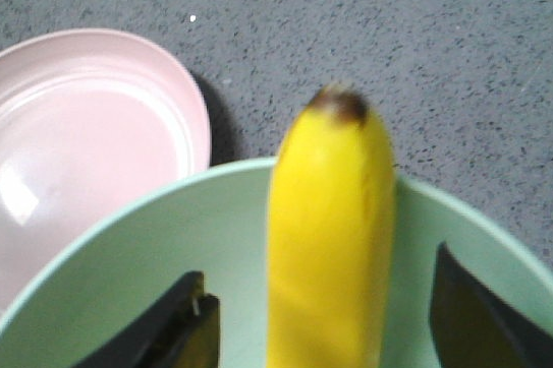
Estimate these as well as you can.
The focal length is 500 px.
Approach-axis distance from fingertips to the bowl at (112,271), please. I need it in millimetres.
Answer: 62 millimetres
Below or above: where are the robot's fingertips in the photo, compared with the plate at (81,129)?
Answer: below
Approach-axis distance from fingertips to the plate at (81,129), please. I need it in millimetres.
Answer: 201 millimetres
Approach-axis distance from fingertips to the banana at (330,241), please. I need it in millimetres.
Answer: 25 millimetres
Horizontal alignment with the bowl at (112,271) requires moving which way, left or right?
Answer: left
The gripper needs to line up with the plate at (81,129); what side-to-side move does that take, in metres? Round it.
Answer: left by 0.15 metres
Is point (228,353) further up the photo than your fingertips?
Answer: no
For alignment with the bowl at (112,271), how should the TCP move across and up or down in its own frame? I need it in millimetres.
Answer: left by 77 millimetres; down by 31 millimetres
